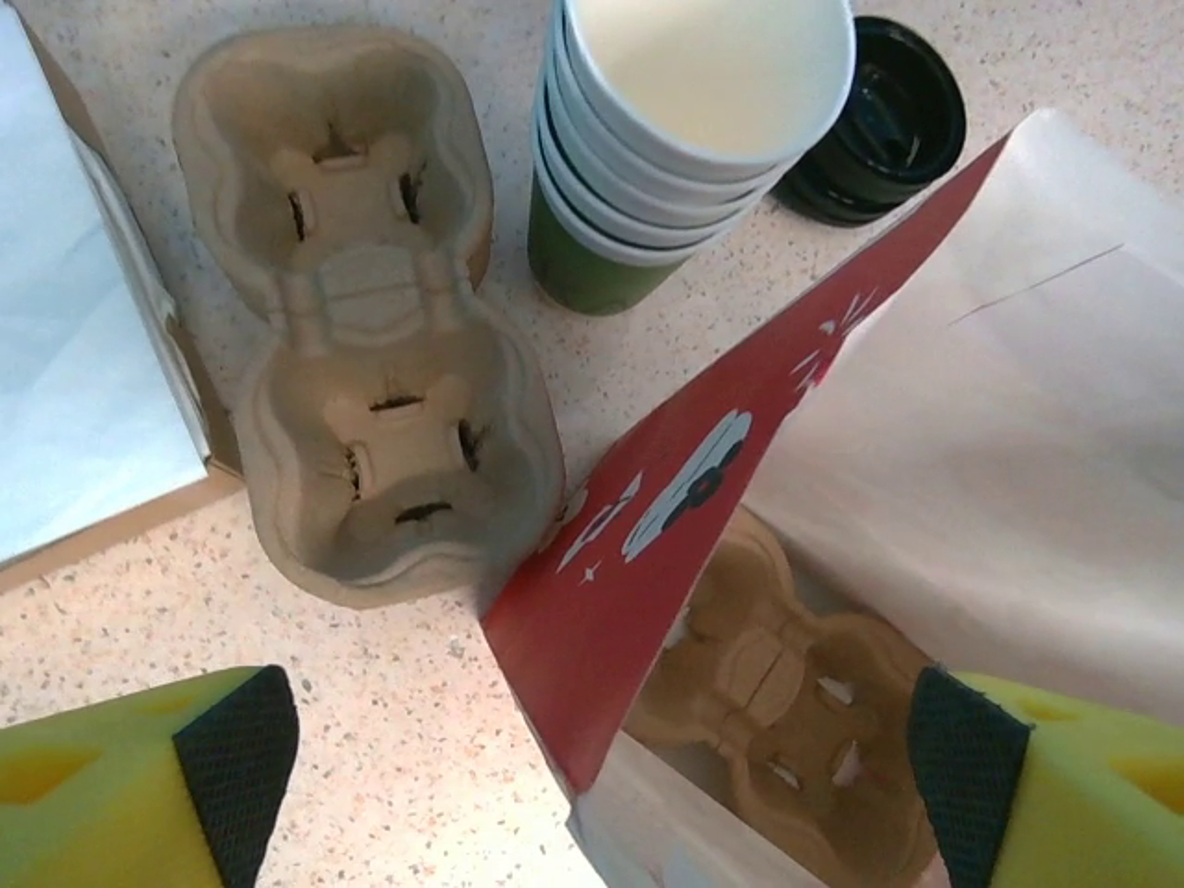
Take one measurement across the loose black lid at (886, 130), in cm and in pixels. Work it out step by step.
Real size: about 9.6 cm
Edges: (842, 224), (927, 46)
Size in the image = sqrt((927 - 842)^2 + (224 - 46)^2) = 197 px
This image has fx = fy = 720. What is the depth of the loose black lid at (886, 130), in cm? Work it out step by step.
Distance = focal length * real size / size in the image = 720 * 9.6 / 197 = 35.1 cm
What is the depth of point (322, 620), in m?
0.311
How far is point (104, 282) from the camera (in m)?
0.259
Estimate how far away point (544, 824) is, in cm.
31.3
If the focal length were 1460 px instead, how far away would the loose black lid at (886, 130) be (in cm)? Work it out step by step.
Distance = focal length * real size / size in the image = 1460 * 9.6 / 197 = 71.1 cm
